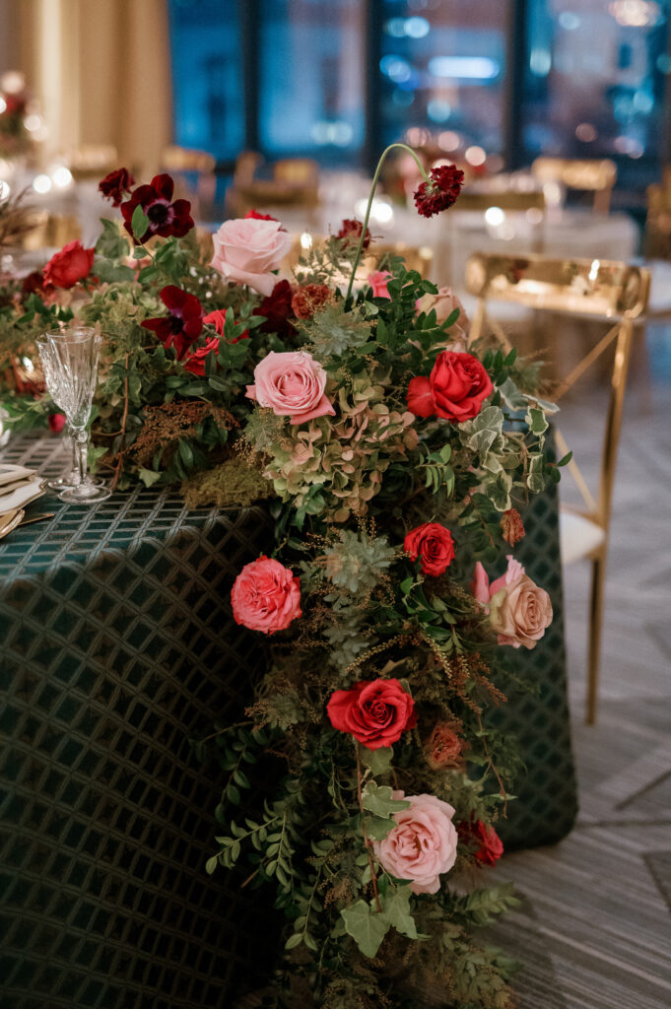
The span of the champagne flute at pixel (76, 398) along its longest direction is twenty centimetres.
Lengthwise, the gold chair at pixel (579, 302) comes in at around seventy-five centimetres.
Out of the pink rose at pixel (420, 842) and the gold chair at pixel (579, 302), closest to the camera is the pink rose.
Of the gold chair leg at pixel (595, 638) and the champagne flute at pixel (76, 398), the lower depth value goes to the champagne flute.
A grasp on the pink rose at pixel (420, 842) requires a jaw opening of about nine centimetres.
